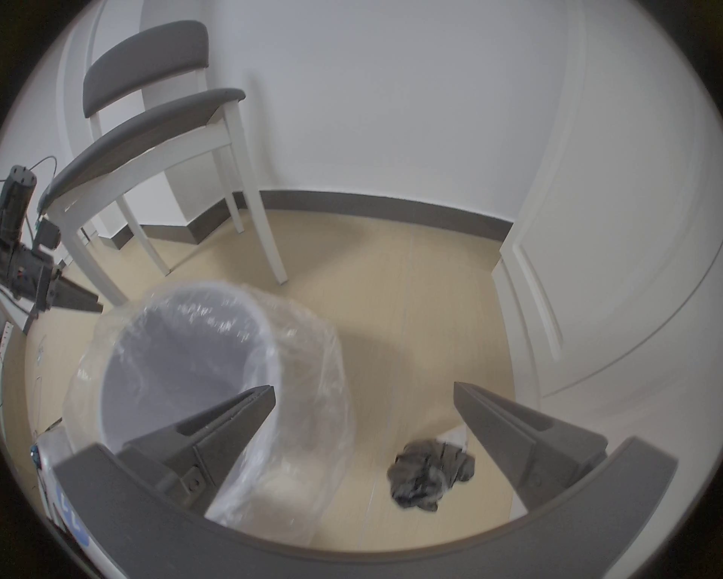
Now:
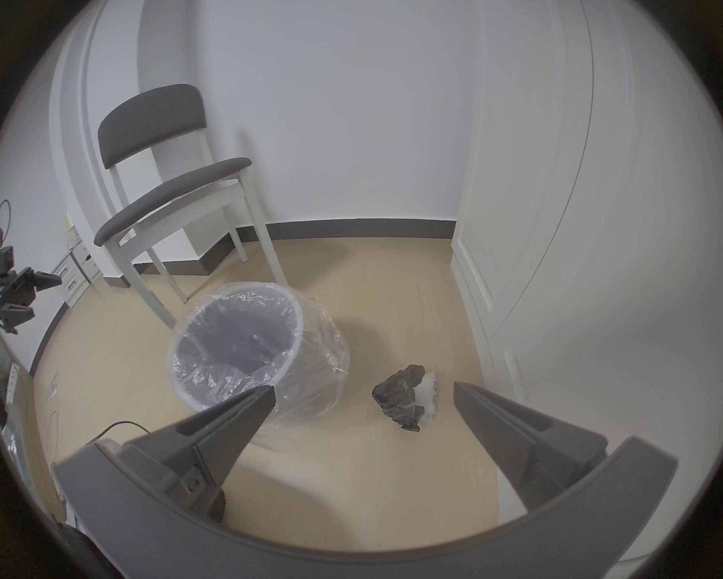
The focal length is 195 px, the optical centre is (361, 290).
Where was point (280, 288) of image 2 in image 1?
[250, 303]
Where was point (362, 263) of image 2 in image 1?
[384, 253]
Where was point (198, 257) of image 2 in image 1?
[186, 222]
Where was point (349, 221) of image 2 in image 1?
[373, 197]
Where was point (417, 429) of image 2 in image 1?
[435, 508]
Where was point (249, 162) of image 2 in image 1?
[242, 93]
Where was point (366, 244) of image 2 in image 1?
[390, 228]
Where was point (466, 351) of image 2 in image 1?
[504, 394]
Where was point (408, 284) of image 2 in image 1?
[440, 290]
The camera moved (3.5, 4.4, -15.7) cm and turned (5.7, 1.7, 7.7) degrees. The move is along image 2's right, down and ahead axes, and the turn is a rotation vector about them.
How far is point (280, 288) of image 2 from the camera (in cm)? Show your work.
Same point in image 1: (250, 303)
Lens distortion: too large to triangulate
Depth by eye ≈ 31.3 cm
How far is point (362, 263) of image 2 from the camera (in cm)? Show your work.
Same point in image 1: (384, 253)
Lens distortion: small
Without the rotation = (384, 253) rotated by (-5.7, -1.7, -7.7) degrees = (374, 271)
Disparity in x = 374 - 362 = 12 px
Pixels from centre = 374 - 361 = 13 px
Depth = (focal length * move right - pixels from centre * move ahead) / disparity = (195 * 3.5 - 13 * (-15.7)) / 12 = (682.5 - (-204.1)) / 12 = 886.6 / 12 = 73.9 cm
